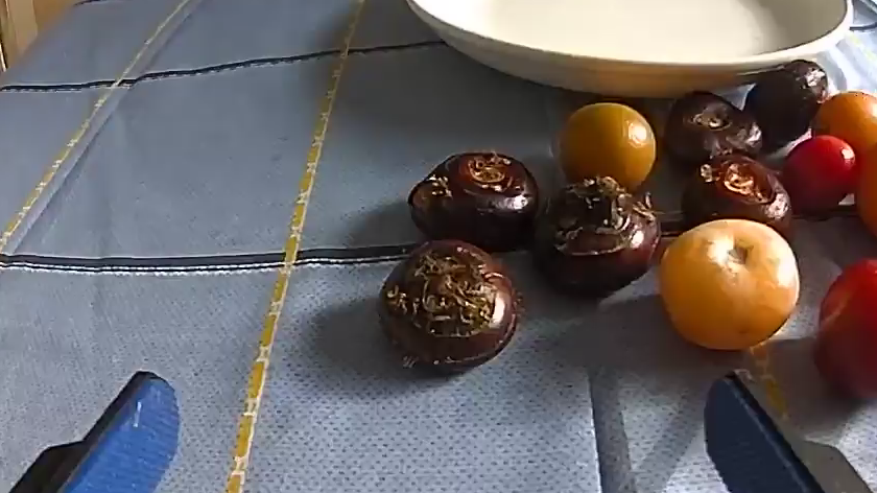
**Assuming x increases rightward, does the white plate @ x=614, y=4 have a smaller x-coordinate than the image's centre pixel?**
no

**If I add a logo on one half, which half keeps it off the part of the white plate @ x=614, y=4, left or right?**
left

